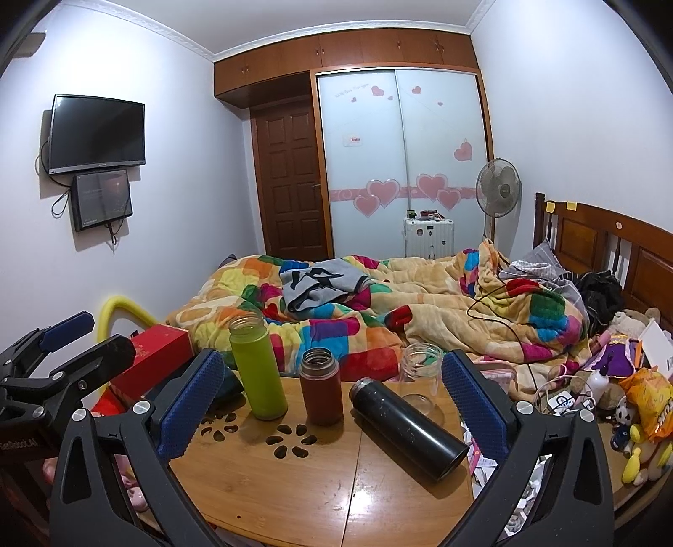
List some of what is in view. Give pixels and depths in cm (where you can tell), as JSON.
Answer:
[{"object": "multicoloured quilt", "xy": [378, 311]}, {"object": "black thermos", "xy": [407, 427], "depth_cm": 29.5}, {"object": "clear glass jar", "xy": [420, 374]}]

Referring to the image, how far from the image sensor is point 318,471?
0.960ft

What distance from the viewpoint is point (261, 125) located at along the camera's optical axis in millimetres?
2654

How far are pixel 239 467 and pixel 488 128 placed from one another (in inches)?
105.48

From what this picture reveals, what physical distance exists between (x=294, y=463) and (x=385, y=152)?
7.475ft

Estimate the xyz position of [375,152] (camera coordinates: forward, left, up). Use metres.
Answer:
(2.060, -0.392, 1.105)

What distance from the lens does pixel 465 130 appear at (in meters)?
1.81

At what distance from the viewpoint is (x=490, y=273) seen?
852mm

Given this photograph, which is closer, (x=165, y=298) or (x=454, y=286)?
(x=454, y=286)

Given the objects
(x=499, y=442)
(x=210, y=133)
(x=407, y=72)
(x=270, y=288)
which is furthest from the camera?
(x=210, y=133)

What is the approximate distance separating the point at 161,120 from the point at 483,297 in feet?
7.38

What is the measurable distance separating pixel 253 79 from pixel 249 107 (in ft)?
2.42

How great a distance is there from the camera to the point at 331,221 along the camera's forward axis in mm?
2340

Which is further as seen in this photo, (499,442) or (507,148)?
(507,148)

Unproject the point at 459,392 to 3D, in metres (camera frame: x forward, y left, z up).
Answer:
(0.093, -0.055, -0.048)

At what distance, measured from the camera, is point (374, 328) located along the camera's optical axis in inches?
28.57

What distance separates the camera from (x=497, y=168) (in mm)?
1437

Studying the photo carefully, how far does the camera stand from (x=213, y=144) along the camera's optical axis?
6.920ft
